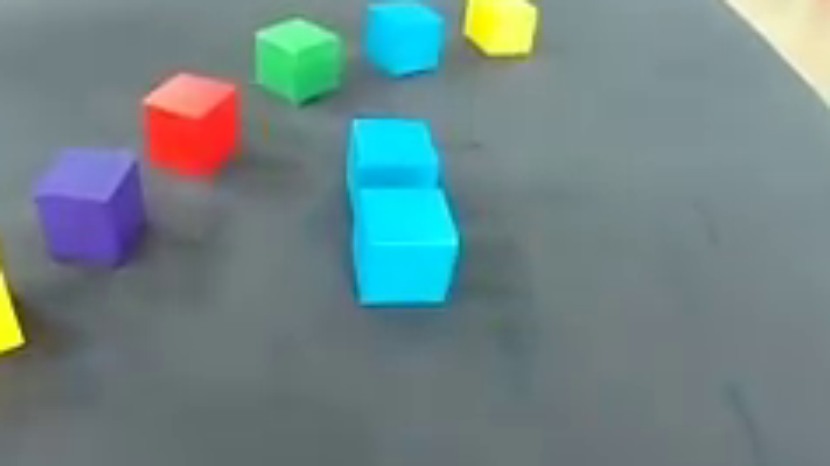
For the red cube at <190, 117>, the width is 4.0 centimeters.
The straight-line distance between the green cube at <299, 57> and the red cube at <190, 117> is 7.7 centimeters.
